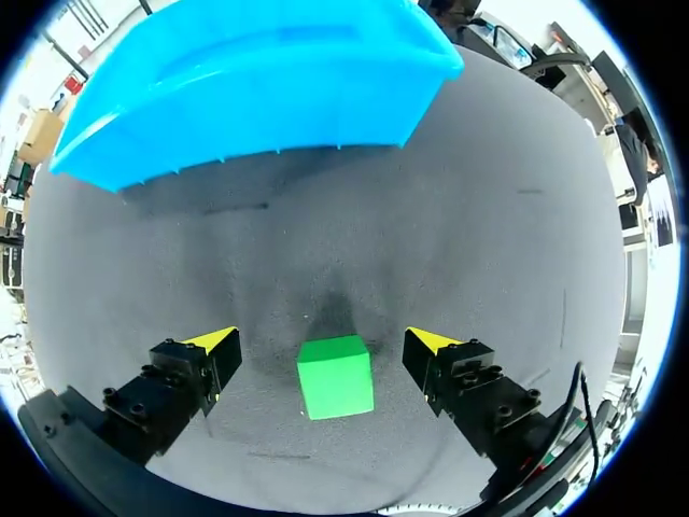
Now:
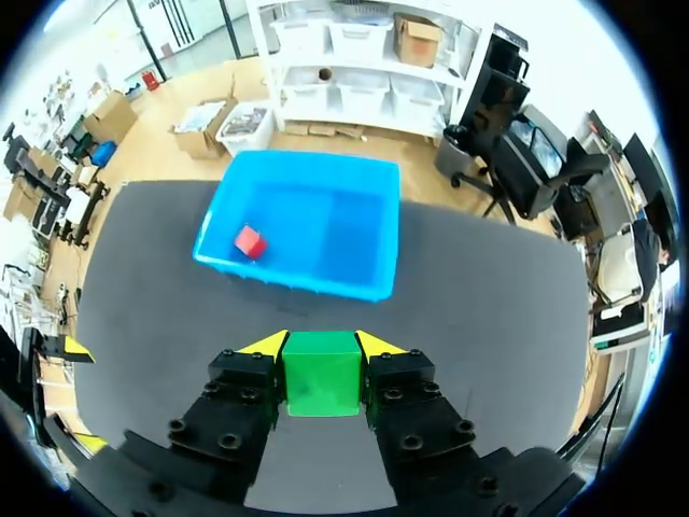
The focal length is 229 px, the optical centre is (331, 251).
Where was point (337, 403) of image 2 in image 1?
moved
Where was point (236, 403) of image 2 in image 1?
on the gripper
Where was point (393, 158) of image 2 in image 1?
hidden
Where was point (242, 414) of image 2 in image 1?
on the gripper
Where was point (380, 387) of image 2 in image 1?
on the gripper
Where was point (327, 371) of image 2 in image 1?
moved
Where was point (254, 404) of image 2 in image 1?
on the gripper
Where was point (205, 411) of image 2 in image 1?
on the gripper
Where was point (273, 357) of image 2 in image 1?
on the gripper
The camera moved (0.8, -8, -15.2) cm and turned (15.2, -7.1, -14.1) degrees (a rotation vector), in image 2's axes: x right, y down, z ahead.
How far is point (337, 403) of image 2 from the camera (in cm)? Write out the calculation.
Same point in image 1: it moved, so can't triangulate
Depth by eye ≈ 8.6 cm
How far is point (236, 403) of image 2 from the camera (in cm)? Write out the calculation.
Same point in image 1: it moves with the camera, so can't triangulate
Depth by eye ≈ 6.0 cm
